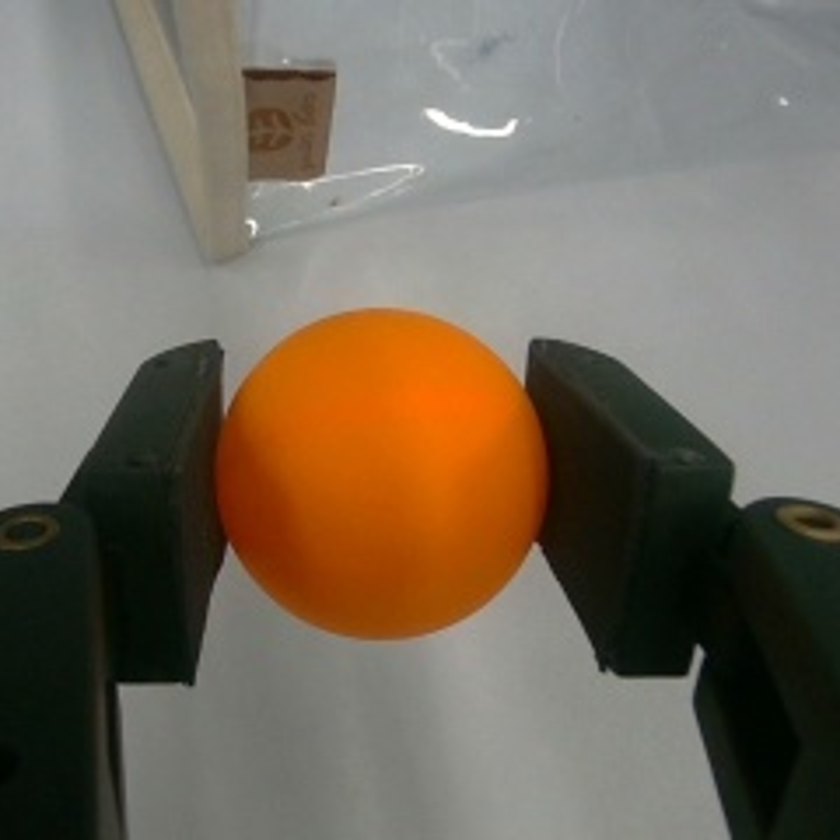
Question: how far is it the orange ball seen at column 379, row 474 to the small brown label seen at column 292, row 120
Use cm. Round it.
Answer: 9 cm

Question: Given the small brown label and the orange ball, return the one closer to the camera.
Answer: Going with the orange ball.

